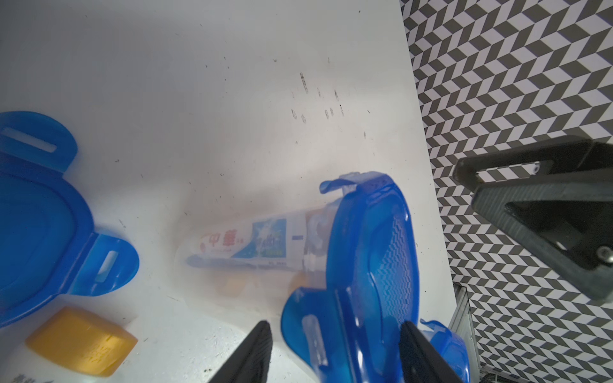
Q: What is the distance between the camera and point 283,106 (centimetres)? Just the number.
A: 24.3
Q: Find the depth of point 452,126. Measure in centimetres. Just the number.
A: 49.8
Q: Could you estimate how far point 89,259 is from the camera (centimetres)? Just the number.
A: 13.1
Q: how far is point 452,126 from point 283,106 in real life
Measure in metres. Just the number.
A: 0.431
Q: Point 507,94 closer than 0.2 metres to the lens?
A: no
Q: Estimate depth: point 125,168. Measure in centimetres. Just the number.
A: 15.0
